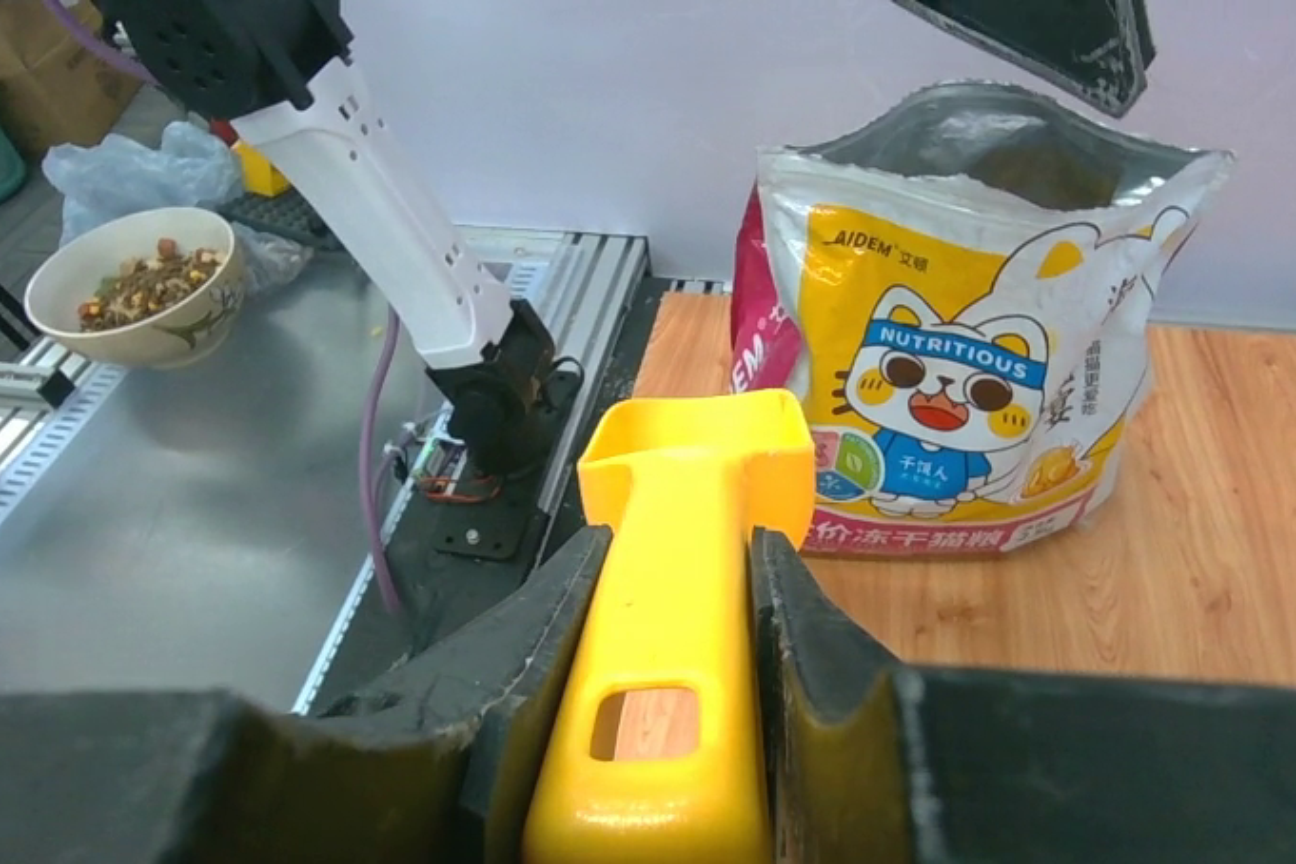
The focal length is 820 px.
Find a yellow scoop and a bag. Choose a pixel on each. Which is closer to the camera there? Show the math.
Yellow scoop: pixel (646, 828), depth: about 7.0 cm
Bag: pixel (963, 236), depth: about 39.6 cm
Comparison: 7.0 < 39.6
Closer to the camera: yellow scoop
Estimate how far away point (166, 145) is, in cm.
89.2
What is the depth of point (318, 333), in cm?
81.5
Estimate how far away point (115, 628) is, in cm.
61.7
